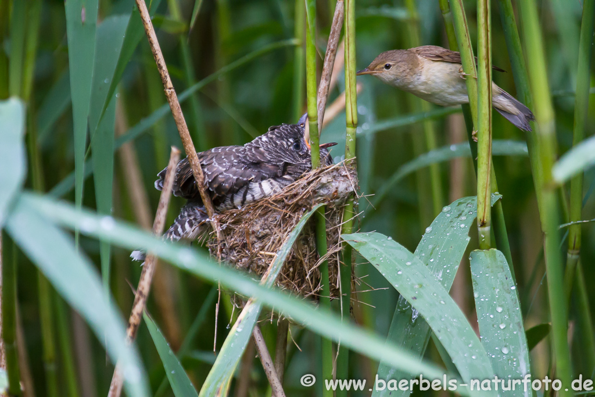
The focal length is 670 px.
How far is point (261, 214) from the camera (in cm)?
56.0
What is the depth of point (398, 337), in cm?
41.7
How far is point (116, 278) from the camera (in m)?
0.794
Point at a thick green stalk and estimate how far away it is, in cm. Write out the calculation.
Pixel: (312, 88)
Edges: (309, 3), (314, 167)
Apparent size = sqrt((314 - 309)**2 + (167 - 3)**2) = 164 px
Real size ~ 10.3 cm
Distance from the camera = focal length * real size / apparent size = 670 * 10.3 / 164 = 42.1 cm
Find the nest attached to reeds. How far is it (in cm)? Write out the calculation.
Pixel: (277, 224)
Edges: (234, 265), (357, 188)
Apparent size = sqrt((357 - 234)**2 + (265 - 188)**2) = 145 px
Real size ~ 11.1 cm
Distance from the camera = focal length * real size / apparent size = 670 * 11.1 / 145 = 51.3 cm
